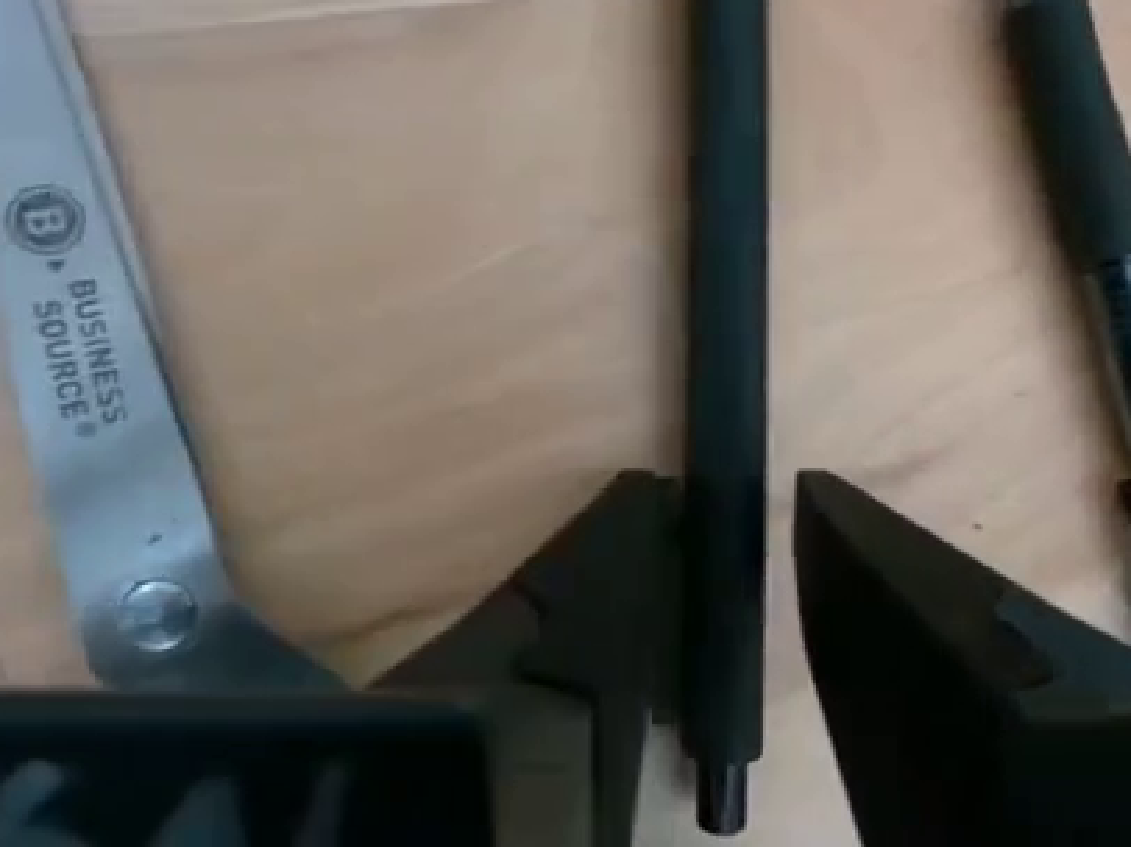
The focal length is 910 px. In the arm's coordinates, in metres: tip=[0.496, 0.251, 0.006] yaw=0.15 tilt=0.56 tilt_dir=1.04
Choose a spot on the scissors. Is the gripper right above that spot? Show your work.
Scissors: at (57, 346)
Going straight down, the gripper lands at: (720, 501)
Offset right in the image ~ -0.066 m
Offset up in the image ~ 0.016 m
Image right, in the arm's axes = (cos(yaw), sin(yaw)) = (cos(0.15), sin(0.15)) = (0.989, 0.149)
Image up, in the arm's axes = (-sin(yaw), cos(yaw)) = (-0.149, 0.989)
Move = offset right * image right + offset up * image up = -0.066 * (0.989, 0.149) + 0.016 * (-0.149, 0.989) = (-0.068, 0.006) m
New position = tip + move = (0.496, 0.251) + (-0.068, 0.006) = (0.428, 0.257) m
Distance to move = sqrt((-0.068)**2 + 0.006**2) = 0.068 m
Lined up (within 0.02 m)? 0.068 >= 0.02, so no
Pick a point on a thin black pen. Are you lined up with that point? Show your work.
Thin black pen: at (725, 263)
Going straight down, the gripper lands at: (720, 501)
Offset right in the image ~ -0.008 m
Offset up in the image ~ 0.026 m
Image right, in the arm's axes = (cos(yaw), sin(yaw)) = (cos(0.15), sin(0.15)) = (0.989, 0.149)
Image up, in the arm's axes = (-sin(yaw), cos(yaw)) = (-0.149, 0.989)
Move = offset right * image right + offset up * image up = -0.008 * (0.989, 0.149) + 0.026 * (-0.149, 0.989) = (-0.012, 0.025) m
New position = tip + move = (0.496, 0.251) + (-0.012, 0.025) = (0.484, 0.276) m
Distance to move = sqrt((-0.012)**2 + 0.025**2) = 0.028 m
Lined up (within 0.02 m)? 0.028 >= 0.02, so no
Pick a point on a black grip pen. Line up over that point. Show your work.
Black grip pen: at (1110, 263)
Going straight down, the gripper lands at: (720, 501)
Offset right in the image ~ 0.046 m
Offset up in the image ~ 0.028 m
Image right, in the arm's axes = (cos(yaw), sin(yaw)) = (cos(0.15), sin(0.15)) = (0.989, 0.149)
Image up, in the arm's axes = (-sin(yaw), cos(yaw)) = (-0.149, 0.989)
Move = offset right * image right + offset up * image up = 0.046 * (0.989, 0.149) + 0.028 * (-0.149, 0.989) = (0.041, 0.035) m
New position = tip + move = (0.496, 0.251) + (0.041, 0.035) = (0.537, 0.286) m
Distance to move = sqrt(0.041**2 + 0.035**2) = 0.054 m
Lined up before the move (within 0.02 m)? 0.054 >= 0.02, so no
